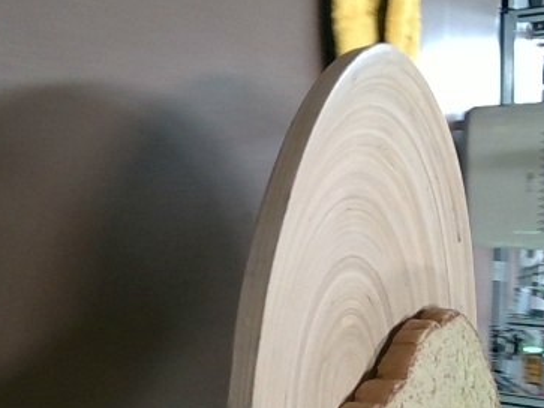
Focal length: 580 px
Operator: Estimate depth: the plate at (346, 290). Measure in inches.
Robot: around 9.6 inches
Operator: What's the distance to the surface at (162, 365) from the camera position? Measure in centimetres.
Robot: around 26.6 centimetres
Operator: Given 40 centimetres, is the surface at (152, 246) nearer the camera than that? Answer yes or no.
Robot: yes
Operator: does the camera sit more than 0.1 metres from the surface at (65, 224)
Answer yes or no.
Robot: yes
